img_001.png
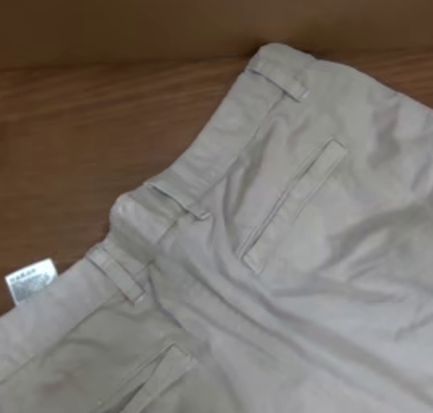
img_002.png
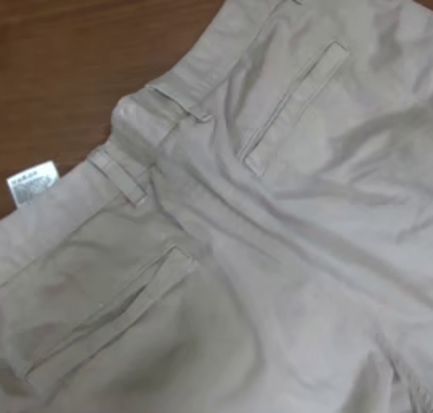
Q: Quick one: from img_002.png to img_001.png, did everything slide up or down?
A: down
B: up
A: A
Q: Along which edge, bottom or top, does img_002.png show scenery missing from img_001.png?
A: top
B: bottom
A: B
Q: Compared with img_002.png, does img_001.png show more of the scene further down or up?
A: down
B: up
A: B
